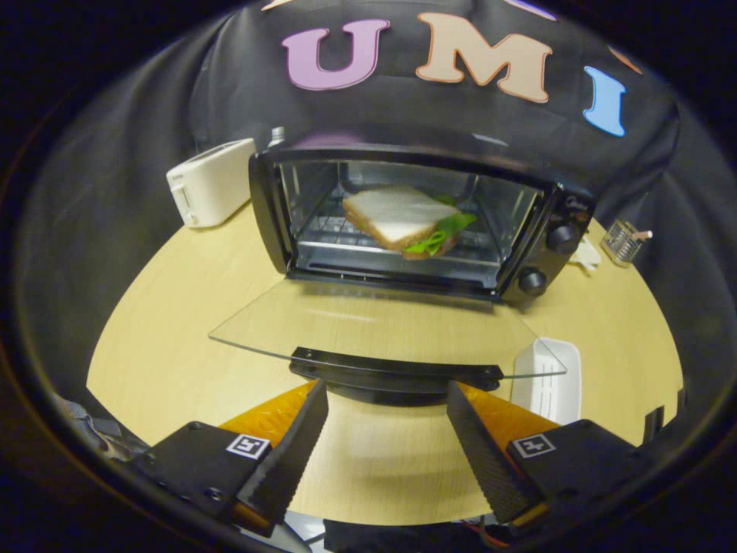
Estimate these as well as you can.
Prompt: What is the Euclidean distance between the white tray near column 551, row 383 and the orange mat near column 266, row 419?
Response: 276 mm

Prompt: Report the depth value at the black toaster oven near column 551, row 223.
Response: 186 mm

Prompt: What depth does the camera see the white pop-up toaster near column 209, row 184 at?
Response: 373 mm

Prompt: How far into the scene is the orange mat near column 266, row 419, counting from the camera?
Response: 90 mm

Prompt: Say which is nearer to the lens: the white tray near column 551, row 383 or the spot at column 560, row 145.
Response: The white tray near column 551, row 383

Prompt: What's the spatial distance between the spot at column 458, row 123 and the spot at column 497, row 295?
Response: 545 mm

